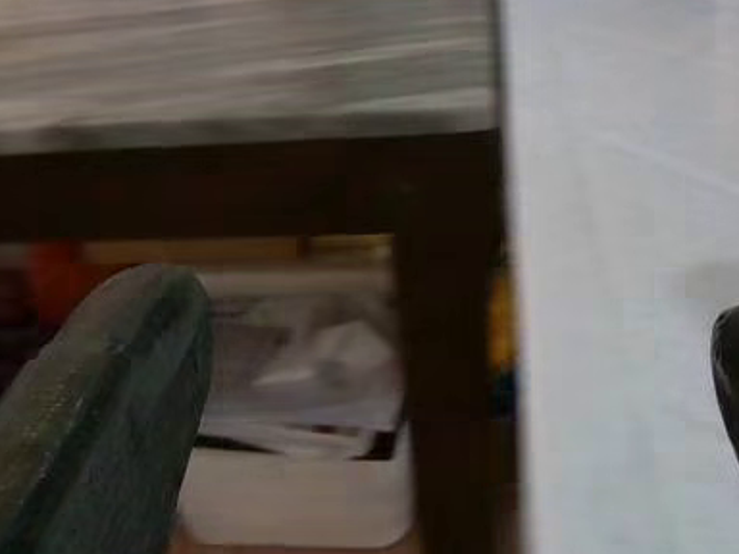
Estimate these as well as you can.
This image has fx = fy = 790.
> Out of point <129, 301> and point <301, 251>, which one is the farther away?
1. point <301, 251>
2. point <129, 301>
1.
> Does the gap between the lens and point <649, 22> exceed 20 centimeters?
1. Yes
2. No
1.
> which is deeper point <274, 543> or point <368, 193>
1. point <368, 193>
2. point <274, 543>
2.
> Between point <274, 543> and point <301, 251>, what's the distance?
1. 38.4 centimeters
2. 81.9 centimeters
1.
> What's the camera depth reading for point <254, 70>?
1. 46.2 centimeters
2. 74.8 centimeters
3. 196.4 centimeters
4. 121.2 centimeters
1.
